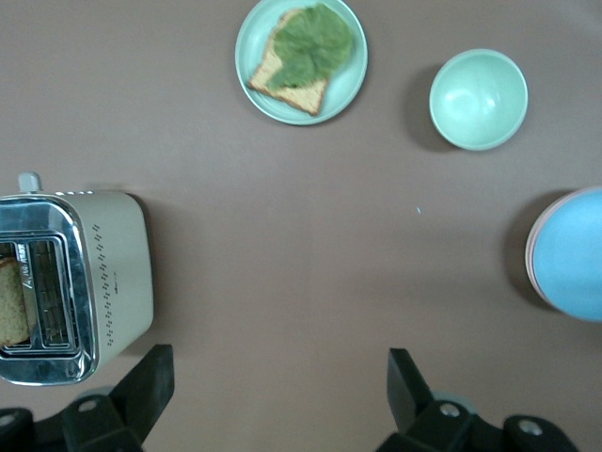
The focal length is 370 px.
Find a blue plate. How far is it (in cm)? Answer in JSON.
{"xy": [260, 23], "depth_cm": 55.6}
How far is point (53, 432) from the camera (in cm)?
10.2
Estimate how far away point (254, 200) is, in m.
0.60
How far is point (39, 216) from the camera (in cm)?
44.5
